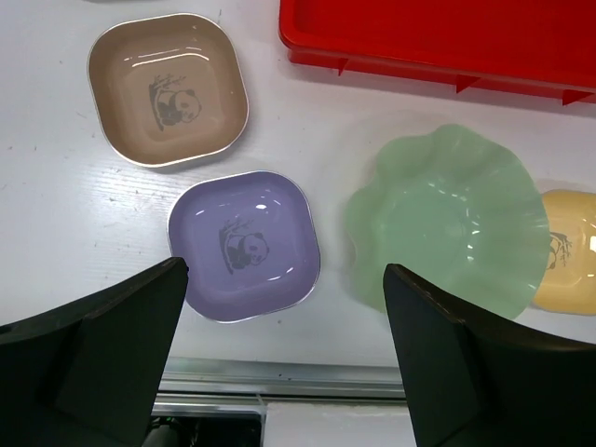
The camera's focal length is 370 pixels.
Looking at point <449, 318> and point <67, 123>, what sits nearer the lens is point <449, 318>.
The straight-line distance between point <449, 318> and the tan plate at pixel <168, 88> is 0.39 m.
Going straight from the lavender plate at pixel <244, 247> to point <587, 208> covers 0.42 m.
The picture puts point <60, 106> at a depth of 0.37 m.
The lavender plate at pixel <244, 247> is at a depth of 0.40 m.
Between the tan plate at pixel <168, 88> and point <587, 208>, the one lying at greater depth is point <587, 208>.
